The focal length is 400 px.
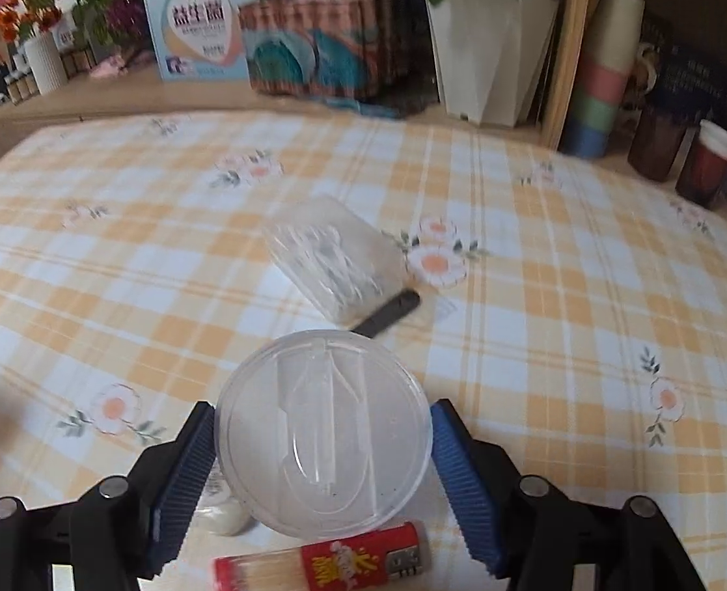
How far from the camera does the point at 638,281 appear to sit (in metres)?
0.257

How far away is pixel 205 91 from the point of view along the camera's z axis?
0.583 metres

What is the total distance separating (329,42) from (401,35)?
0.463ft

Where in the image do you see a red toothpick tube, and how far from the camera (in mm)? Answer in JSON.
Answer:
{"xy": [321, 563], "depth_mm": 129}

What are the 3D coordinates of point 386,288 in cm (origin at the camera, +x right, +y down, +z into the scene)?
(1.3, -0.4, 23.0)

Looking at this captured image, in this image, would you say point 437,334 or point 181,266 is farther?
point 181,266

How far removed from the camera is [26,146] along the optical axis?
43.6 cm

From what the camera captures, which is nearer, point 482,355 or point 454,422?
point 454,422

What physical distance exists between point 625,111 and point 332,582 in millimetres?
702

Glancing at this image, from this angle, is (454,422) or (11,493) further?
(11,493)

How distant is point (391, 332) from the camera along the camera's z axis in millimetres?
219

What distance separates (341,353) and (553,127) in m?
0.416

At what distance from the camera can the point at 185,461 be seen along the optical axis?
0.274 ft

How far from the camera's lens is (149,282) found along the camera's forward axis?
23.8cm

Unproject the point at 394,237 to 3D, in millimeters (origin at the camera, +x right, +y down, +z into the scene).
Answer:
(21, -39, 272)

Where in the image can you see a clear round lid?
(324, 432)

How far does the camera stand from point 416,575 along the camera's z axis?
0.438 ft

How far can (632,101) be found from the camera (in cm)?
47.7

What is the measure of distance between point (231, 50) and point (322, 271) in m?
0.565
